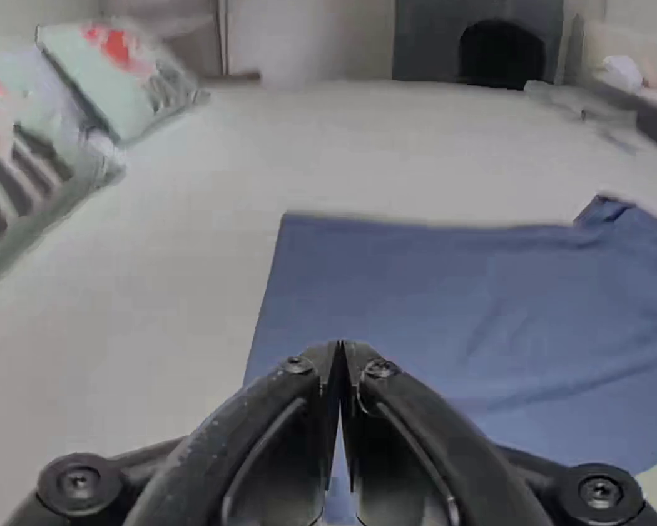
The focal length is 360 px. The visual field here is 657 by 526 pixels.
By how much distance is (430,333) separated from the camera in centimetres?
31.6

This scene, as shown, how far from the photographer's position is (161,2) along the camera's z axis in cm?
144.6

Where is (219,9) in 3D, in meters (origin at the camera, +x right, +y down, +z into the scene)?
(-0.857, -1.852, 2.115)

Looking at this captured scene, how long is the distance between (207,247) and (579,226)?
1.634ft

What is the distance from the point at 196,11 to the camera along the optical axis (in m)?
1.81

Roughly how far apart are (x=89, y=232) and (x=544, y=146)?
885mm

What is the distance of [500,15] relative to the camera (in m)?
2.07

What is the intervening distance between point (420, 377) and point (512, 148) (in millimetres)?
579

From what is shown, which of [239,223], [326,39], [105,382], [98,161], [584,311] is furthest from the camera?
[326,39]

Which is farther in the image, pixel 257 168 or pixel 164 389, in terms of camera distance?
pixel 257 168

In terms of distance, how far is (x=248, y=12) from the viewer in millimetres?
2161

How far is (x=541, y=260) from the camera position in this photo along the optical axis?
1.243 ft

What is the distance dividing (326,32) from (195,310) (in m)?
2.59

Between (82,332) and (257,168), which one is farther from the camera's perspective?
(257,168)

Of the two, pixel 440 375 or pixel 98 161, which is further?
pixel 98 161

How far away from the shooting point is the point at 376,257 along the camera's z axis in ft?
1.31

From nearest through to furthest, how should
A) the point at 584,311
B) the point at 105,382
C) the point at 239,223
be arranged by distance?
the point at 105,382 < the point at 584,311 < the point at 239,223

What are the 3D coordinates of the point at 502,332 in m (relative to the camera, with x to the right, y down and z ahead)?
(0.160, 0.071, 0.308)

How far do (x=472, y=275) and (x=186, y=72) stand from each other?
973 mm

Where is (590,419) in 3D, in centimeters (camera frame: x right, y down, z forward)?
(21.0, 14.2, 22.7)

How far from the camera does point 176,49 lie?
1.69m

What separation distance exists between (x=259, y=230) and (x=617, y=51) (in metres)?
3.22

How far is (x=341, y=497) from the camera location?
208 mm
